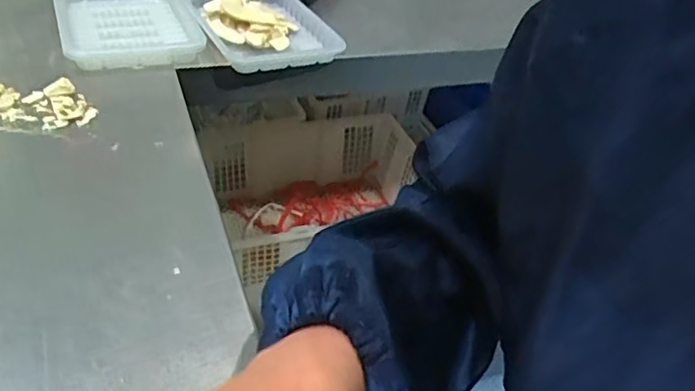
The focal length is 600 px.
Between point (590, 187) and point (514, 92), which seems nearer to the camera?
point (590, 187)

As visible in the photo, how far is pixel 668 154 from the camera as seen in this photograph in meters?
0.193

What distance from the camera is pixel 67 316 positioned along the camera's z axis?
345 mm

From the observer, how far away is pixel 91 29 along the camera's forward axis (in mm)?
610

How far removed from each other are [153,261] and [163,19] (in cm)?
35.6

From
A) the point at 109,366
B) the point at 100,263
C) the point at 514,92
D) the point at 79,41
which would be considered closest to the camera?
the point at 514,92

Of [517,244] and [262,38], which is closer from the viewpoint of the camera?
[517,244]

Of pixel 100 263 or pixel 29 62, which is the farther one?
pixel 29 62

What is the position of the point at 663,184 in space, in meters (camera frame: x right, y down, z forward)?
(0.098, -0.003, 0.192)

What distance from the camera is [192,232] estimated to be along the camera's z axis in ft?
1.409

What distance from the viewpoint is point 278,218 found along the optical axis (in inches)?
50.91

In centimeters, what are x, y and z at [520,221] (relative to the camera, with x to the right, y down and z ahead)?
(6.9, 1.1, 24.6)

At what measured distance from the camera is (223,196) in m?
1.318

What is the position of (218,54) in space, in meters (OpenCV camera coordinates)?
(-0.132, -0.144, 0.611)

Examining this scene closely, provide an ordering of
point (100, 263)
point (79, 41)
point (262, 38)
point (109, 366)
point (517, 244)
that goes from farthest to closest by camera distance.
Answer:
point (262, 38) → point (79, 41) → point (100, 263) → point (109, 366) → point (517, 244)

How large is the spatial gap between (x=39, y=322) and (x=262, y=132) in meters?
1.026

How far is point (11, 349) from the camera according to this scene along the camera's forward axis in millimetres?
323

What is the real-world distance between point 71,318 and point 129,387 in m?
0.061

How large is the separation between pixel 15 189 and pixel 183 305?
6.56 inches

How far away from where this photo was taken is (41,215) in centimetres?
41.0

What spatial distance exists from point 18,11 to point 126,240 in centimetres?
39.5

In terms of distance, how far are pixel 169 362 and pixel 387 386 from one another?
13.7cm

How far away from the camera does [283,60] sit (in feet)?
2.017
